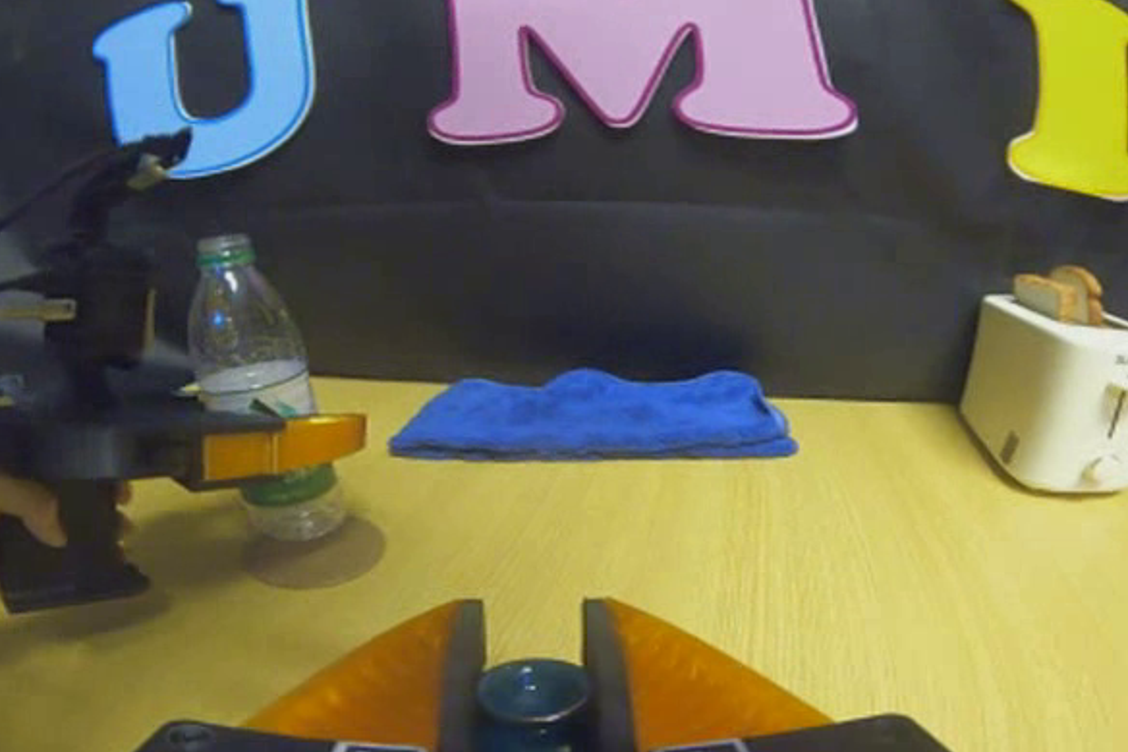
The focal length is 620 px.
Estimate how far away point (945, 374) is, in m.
0.556
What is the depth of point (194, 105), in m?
0.541
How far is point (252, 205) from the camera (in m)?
0.605
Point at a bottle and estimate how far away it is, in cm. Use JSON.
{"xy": [246, 339], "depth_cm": 31.1}
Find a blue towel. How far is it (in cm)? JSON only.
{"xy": [590, 416], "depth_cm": 56.4}
